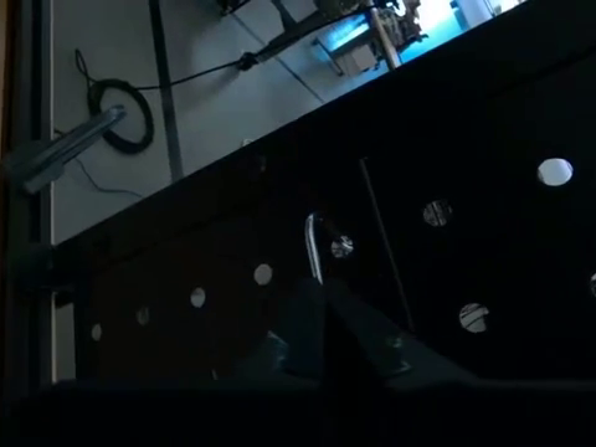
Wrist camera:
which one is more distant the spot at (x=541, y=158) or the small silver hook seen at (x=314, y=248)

small silver hook seen at (x=314, y=248)

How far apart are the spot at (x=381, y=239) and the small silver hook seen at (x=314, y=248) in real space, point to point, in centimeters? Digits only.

2.4

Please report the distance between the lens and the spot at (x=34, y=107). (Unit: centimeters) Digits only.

24.1

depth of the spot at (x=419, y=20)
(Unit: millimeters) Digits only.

3575

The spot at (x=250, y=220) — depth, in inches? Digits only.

6.2

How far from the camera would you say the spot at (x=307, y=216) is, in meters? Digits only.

0.145

